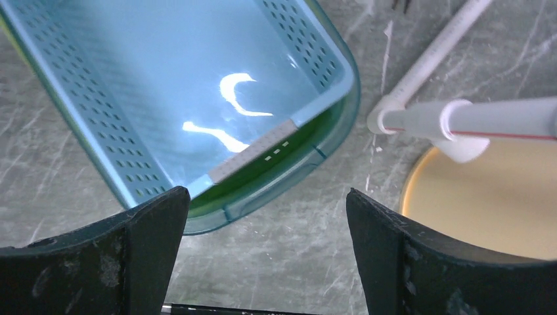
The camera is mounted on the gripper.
How far would I have to move to get from the spot at pixel (183, 52) to the spot at pixel (39, 116) in a straight line? Answer in centimetres. No need to be exact.
22 cm.
How far would I have to move to get from the spot at pixel (437, 180) to the spot at pixel (381, 238) in a straight line? Answer in centimetres. No need to be exact.
37 cm.
How far would I have to move to get from the spot at pixel (137, 49) to the spot at pixel (14, 146) in a straight line? Answer in centimetres. No need to be exact.
22 cm.
